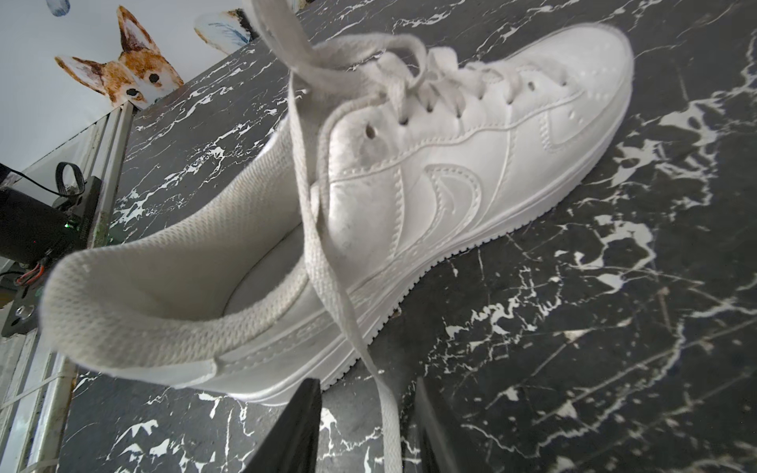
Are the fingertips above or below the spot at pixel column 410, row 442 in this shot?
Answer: Above.
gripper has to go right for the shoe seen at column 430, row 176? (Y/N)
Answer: Y.
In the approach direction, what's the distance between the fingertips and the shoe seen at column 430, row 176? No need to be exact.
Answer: 3 cm.
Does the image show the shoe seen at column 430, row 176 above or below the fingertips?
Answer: Above.
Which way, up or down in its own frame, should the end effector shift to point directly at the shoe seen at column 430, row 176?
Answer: Up.
